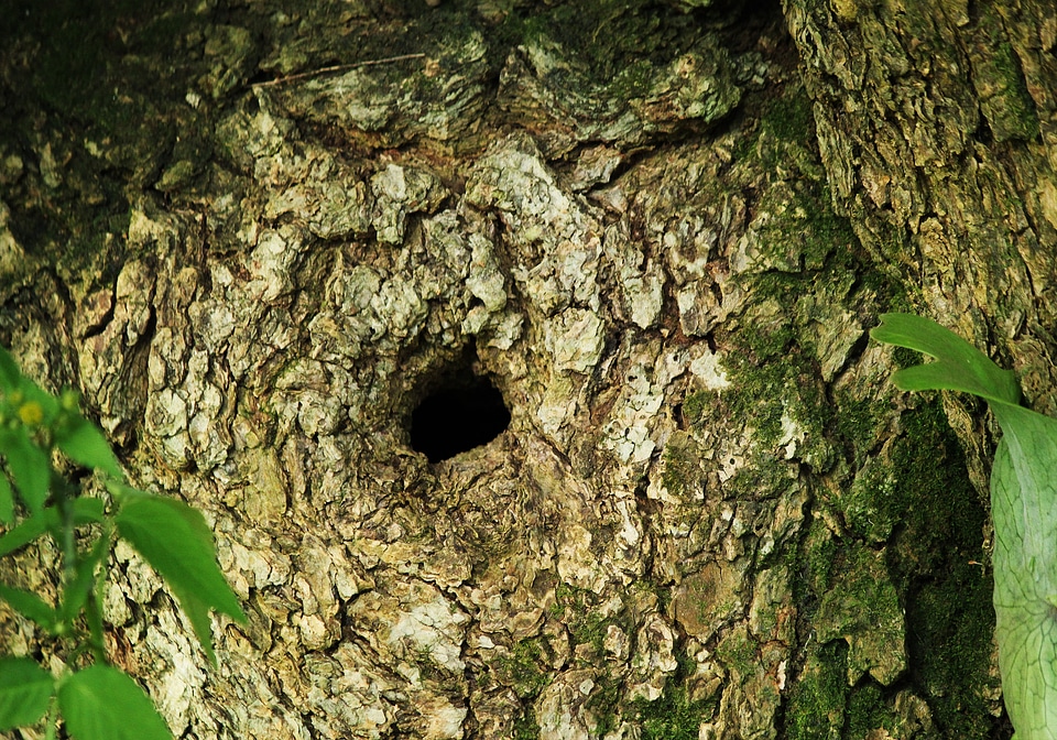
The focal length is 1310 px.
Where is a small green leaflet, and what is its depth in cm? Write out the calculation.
Pixel: (180, 557)
Endpoints: (131, 489), (215, 663)
Span in pixels = √((215 - 131)² + (663 - 489)²) = 193 px
Physical span ≈ 5.5 cm
Depth = focal length · physical span / span in pixels = 1310 · 5.5 / 193 = 37.3 cm
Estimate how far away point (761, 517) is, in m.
0.498
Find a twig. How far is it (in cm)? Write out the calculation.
Pixel: (337, 68)
Endpoints: (253, 86), (423, 55)
Span in pixels = √((423 - 253)² + (86 - 55)²) = 173 px
Physical span ≈ 6.9 cm
Depth = focal length · physical span / span in pixels = 1310 · 6.9 / 173 = 52.2 cm
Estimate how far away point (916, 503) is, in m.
0.497
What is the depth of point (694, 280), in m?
0.514
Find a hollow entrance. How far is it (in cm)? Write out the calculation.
Pixel: (458, 416)
Endpoints: (411, 446), (498, 391)
Span in pixels = √((498 - 411)² + (446 - 391)²) = 103 px
Physical span ≈ 4.9 cm
Depth = focal length · physical span / span in pixels = 1310 · 4.9 / 103 = 62.3 cm
